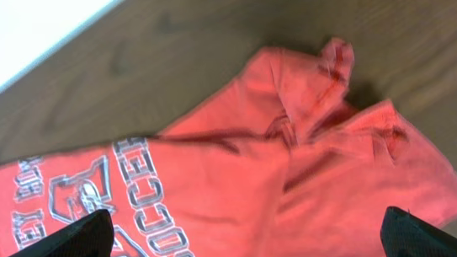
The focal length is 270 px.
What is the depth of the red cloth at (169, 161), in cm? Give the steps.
Physical span ≈ 57.5 cm
Endpoints: (14, 163), (446, 160)
Span in pixels = √((446 - 14)² + (163 - 160)²) = 432 px
Distance from the camera = focal length · physical span / span in pixels = 270 · 57.5 / 432 = 35.9 cm
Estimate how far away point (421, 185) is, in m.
0.29
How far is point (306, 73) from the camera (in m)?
0.30
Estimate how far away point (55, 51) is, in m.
0.42
